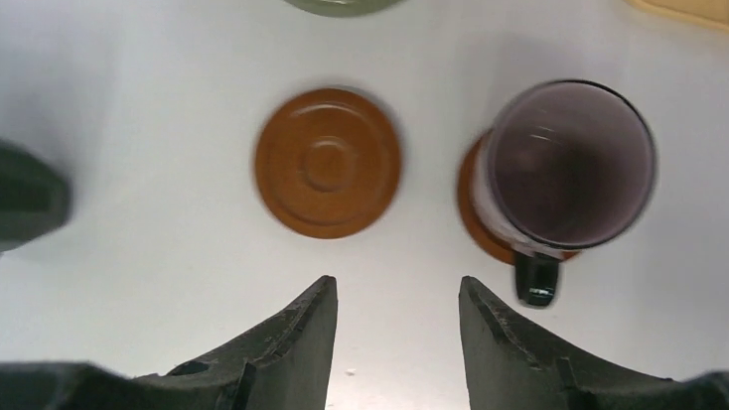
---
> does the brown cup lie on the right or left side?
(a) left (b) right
b
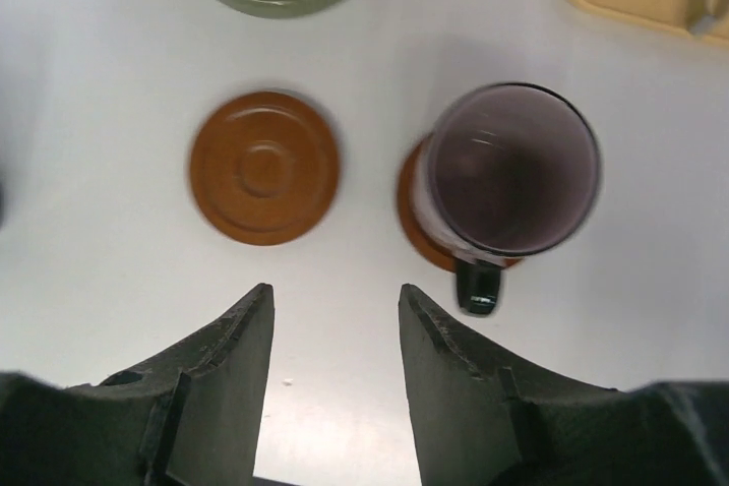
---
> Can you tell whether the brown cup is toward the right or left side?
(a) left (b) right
b
